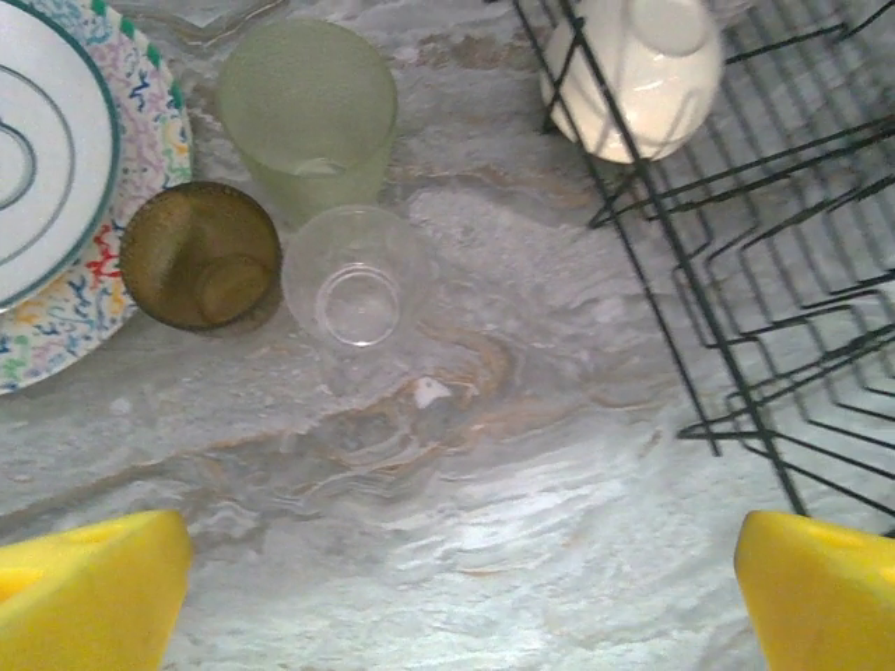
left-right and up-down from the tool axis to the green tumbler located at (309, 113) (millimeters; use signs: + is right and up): [-68, 56]
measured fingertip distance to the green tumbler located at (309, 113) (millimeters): 211
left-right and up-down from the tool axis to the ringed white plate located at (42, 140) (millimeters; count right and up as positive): [-240, 39]
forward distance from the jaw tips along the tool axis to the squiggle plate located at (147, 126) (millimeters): 278
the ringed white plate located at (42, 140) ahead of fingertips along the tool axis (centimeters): 25.7
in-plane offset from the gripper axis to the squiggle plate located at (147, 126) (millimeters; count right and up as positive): [-189, 45]
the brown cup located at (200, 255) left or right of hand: left
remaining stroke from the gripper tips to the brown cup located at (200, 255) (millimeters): 239
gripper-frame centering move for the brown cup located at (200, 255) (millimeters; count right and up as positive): [-153, -23]
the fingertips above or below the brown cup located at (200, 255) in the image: below
